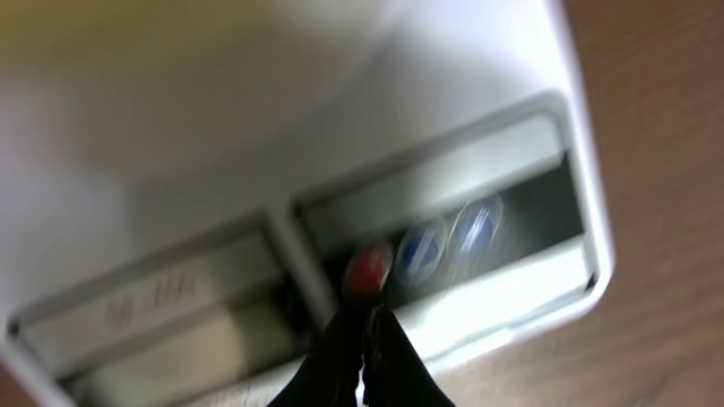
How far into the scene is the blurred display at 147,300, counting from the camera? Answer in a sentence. It's roughly 8.8 cm from the lens.
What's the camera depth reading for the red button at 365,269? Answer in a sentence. It's roughly 9.1 cm from the lens.
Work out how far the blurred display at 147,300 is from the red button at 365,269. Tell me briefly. roughly 5.3 cm
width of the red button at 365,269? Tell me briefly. Just about 1.0 cm.
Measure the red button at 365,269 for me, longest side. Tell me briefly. close to 1.7 cm
